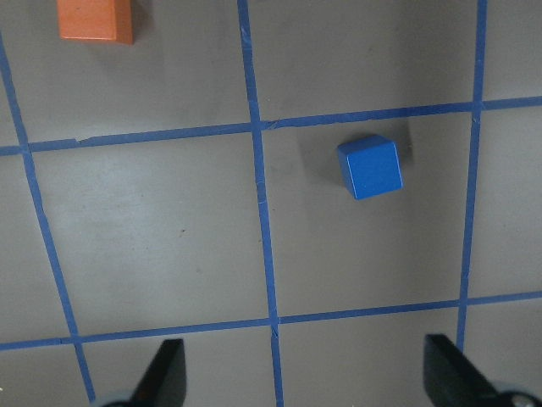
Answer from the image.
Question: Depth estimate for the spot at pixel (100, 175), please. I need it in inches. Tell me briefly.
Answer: About 16.7 in from the camera.

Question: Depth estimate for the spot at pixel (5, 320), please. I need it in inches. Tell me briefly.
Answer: About 18.6 in from the camera.

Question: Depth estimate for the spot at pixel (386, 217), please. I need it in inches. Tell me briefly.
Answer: About 17.8 in from the camera.

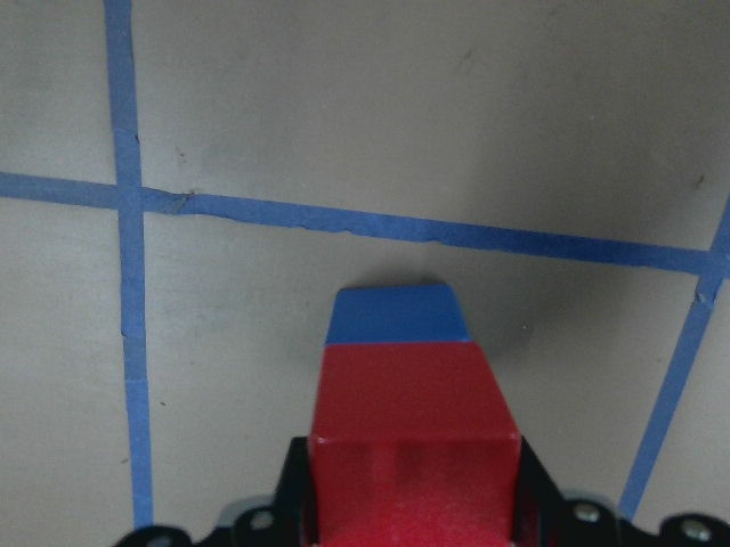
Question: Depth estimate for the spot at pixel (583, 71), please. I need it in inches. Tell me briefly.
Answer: About 7.4 in from the camera.

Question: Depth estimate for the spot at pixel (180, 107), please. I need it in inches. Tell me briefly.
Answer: About 7.7 in from the camera.

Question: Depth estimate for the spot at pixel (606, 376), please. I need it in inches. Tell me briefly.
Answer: About 9.1 in from the camera.

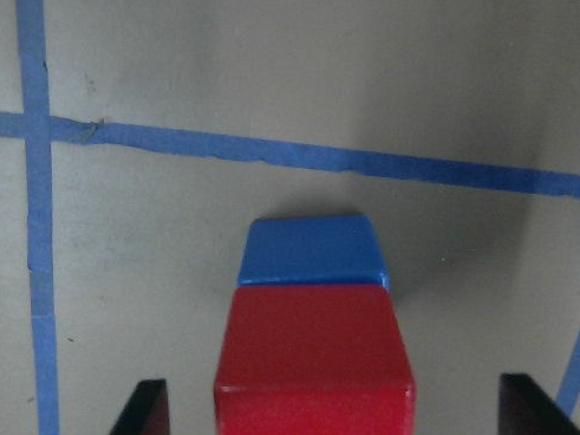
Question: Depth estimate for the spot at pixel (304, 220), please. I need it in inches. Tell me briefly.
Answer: About 8.6 in from the camera.

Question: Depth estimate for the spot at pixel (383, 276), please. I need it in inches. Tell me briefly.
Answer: About 7.0 in from the camera.

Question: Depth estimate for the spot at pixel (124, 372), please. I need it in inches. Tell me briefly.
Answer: About 9.9 in from the camera.

